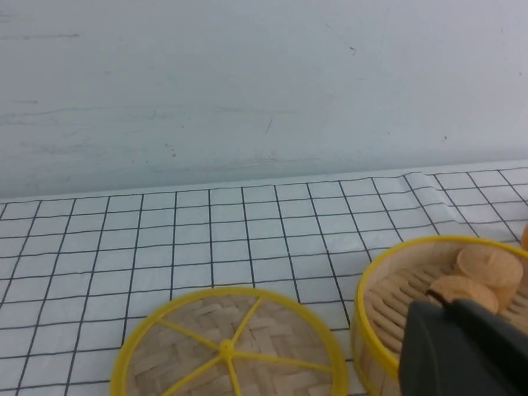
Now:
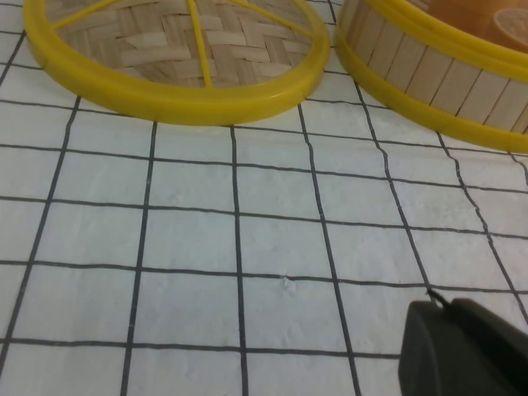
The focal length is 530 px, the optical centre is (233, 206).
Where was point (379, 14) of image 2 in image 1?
[380, 365]
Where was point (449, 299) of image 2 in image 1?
on the gripper
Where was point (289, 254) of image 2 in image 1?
out of view
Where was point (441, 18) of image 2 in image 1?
hidden
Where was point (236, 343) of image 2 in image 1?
out of view
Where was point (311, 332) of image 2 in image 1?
out of view
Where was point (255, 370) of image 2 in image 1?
out of view
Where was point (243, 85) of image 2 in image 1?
out of view
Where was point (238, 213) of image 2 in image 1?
out of view
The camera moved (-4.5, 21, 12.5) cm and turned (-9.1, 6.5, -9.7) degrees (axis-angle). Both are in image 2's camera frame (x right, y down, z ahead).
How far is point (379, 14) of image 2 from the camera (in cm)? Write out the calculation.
Match in image 1: (380, 365)
Lens distortion: small
Without the rotation = (380, 365) rotated by (9.1, -6.5, 9.7) degrees = (293, 291)
Shift in y = 291 - 14 = 277 px
Pixels from centre = 291 - 206 = 85 px
Depth = (focal length * move down - pixels from centre * move ahead) / shift = (530 * 21 - 85 * 12.5) / 277 = (11130 - 1062.5) / 277 = 10067.5 / 277 = 36.3 cm
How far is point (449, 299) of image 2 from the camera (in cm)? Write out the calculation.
Match in image 1: it moves with the camera, so can't triangulate
Depth ≈ 26.7 cm
